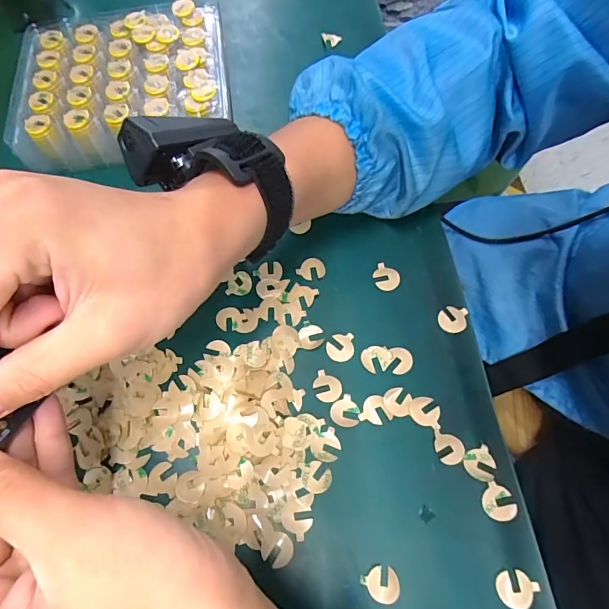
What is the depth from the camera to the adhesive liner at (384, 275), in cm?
28.4
